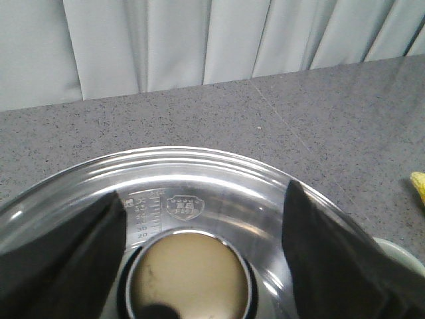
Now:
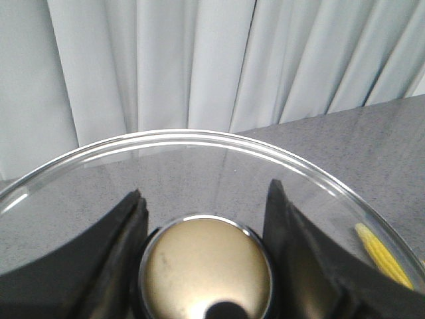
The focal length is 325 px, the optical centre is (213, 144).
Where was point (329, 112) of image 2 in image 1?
[367, 60]
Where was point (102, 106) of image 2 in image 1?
[106, 24]
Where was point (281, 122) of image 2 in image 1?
[312, 67]
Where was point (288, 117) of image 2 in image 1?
[320, 62]
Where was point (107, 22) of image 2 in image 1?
out of view
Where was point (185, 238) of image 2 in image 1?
moved
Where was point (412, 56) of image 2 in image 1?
out of view
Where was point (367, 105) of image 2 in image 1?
[410, 54]
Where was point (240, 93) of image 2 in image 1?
[268, 24]
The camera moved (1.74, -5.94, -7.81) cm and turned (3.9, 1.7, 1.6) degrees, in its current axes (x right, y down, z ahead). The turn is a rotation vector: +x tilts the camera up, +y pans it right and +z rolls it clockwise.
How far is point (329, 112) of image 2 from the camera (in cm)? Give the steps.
Same point in image 1: (367, 60)
Lens distortion: small
Corrected for the turn = (367, 60) rotated by (-3.9, -1.7, -1.6) degrees = (351, 80)
Shift in y = 80 − 112 = -32 px
Pixels from centre = 80 − 144 = -64 px
Depth = (focal length × move down − pixels from centre × move ahead) ÷ shift = (325 × (-5.94) − (-64) × (-7.81)) ÷ (-32) = (-1930.5 − 499.84) ÷ (-32) = -2430.34 ÷ (-32) = 75.9 cm
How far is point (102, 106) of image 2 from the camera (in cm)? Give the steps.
Same point in image 1: (106, 24)
Lens distortion: small
Corrected for the turn = (106, 24) rotated by (-3.9, -1.7, -1.6) degrees = (95, 51)
Shift in y = 51 − 106 = -55 px
Pixels from centre = 51 − 144 = -93 px
Depth = (focal length × move down − pixels from centre × move ahead) ÷ shift = (325 × (-5.94) − (-93) × (-7.81)) ÷ (-55) = (-1930.5 − 726.33) ÷ (-55) = -2656.83 ÷ (-55) = 48.3 cm
